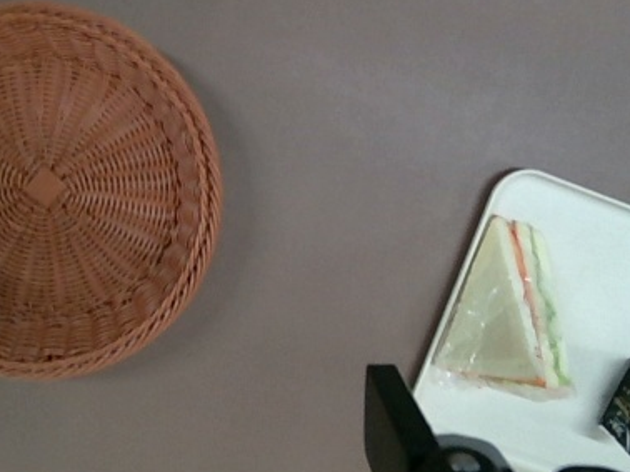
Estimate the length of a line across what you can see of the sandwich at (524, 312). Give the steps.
Actual size ≈ 12.5 cm
Edges: (497, 385), (546, 256)
Size in pixels = sqrt((546 - 497)^2 + (385 - 256)^2) = 138 px
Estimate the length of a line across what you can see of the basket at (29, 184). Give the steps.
Actual size ≈ 29.2 cm
Edges: (30, 2), (30, 377)
Size in pixels = 377 - 2 = 375 px
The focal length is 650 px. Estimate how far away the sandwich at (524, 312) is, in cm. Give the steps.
Depth = focal length * actual size / size in pixels = 650 * 12.5 / 138 = 58.9 cm
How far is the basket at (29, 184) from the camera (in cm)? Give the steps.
Depth = focal length * actual size / size in pixels = 650 * 29.2 / 375 = 50.6 cm
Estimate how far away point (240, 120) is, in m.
0.556
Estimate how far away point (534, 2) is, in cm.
56.0
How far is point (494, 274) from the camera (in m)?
0.575
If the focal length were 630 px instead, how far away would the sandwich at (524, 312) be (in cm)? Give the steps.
Depth = focal length * actual size / size in pixels = 630 * 12.5 / 138 = 57.1 cm
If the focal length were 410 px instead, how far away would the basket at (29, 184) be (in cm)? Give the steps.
Depth = focal length * actual size / size in pixels = 410 * 29.2 / 375 = 31.9 cm
